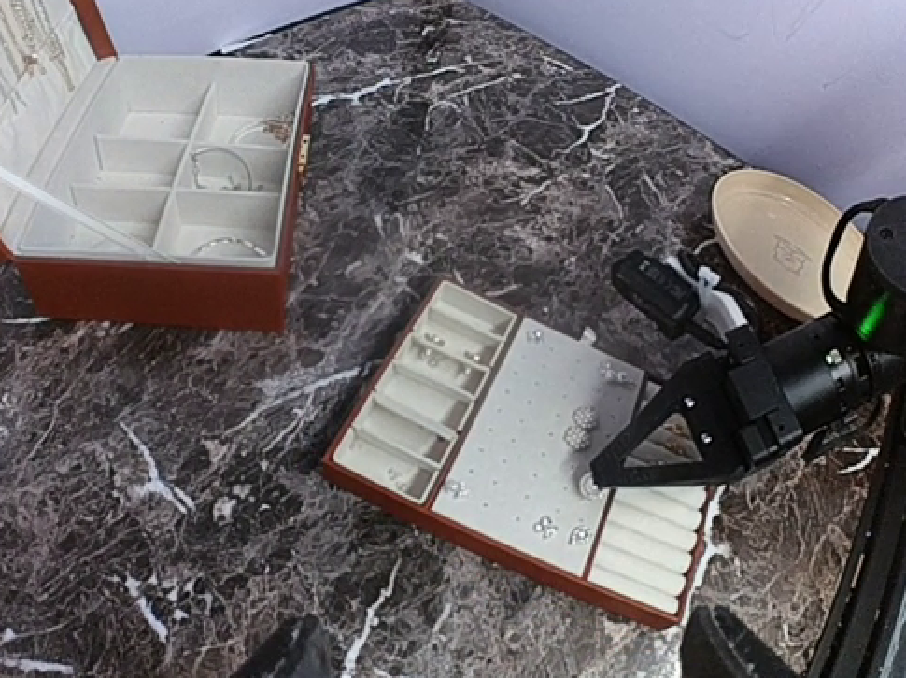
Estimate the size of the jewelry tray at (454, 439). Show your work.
Physical size ~ 21.3 cm
Edge pixels: (375, 376), (705, 527)
Apparent size = sqrt((705 - 375)**2 + (527 - 376)**2) = 363 px
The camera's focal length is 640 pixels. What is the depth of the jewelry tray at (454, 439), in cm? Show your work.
Depth = focal length * physical size / apparent size = 640 * 21.3 / 363 = 37.6 cm
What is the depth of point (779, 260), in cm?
55.9
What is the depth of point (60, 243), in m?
0.363
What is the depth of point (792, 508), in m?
0.395
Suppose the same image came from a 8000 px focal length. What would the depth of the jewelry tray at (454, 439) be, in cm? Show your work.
Depth = focal length * physical size / apparent size = 8000 * 21.3 / 363 = 469.4 cm
